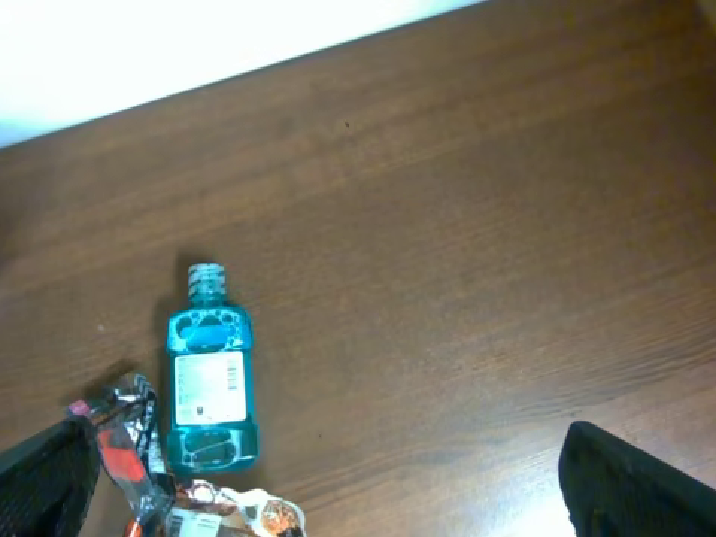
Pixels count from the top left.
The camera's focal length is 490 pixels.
[INFO] depth to the spot at (303, 237) (cm): 46.4
[INFO] depth to the spot at (96, 394) (cm): 42.2
[INFO] depth to the spot at (557, 325) (cm): 46.6
[INFO] depth to the spot at (223, 124) (cm): 48.1
